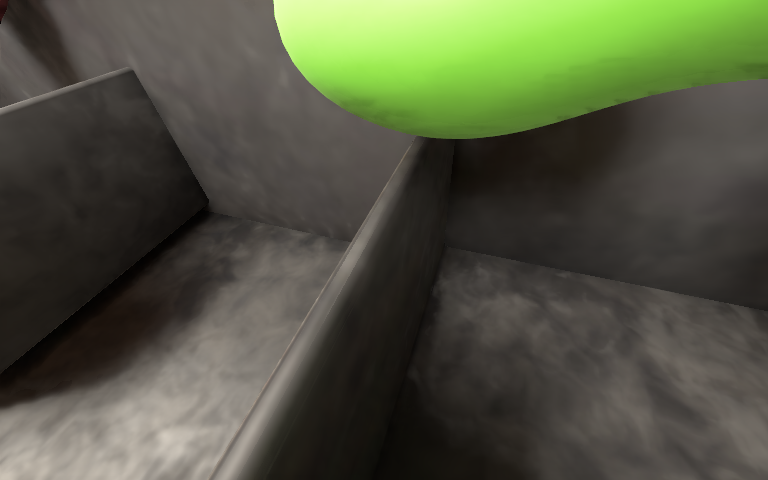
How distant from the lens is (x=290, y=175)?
0.385m

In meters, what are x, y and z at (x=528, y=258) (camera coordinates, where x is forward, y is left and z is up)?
(0.344, -0.165, -0.021)

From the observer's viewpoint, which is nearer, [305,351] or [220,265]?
[305,351]

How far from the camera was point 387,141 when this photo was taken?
0.304m

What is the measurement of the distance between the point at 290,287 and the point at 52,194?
10.14 inches

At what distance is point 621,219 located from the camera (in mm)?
276

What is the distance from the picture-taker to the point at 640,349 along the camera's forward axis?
0.270 meters

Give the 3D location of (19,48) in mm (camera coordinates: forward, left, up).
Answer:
(398, 481, 253)

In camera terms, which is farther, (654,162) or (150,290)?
(150,290)

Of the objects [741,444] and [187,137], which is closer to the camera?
[741,444]

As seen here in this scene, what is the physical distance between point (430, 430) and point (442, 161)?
0.210 meters

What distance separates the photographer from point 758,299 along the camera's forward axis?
283 millimetres

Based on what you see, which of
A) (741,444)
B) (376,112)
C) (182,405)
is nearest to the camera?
(376,112)

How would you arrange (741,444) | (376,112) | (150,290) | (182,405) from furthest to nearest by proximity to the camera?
1. (150,290)
2. (182,405)
3. (741,444)
4. (376,112)

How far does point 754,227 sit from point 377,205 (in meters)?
0.321

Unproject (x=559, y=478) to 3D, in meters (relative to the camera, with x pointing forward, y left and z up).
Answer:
(0.210, -0.122, -0.166)

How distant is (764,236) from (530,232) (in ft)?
0.562

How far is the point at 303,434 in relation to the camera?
3.44 inches

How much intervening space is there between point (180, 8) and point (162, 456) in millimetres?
406

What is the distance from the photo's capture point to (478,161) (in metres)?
0.285

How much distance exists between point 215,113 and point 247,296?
22.4 centimetres

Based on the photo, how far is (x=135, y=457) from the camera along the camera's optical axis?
0.261 metres

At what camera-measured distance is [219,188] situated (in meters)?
0.456
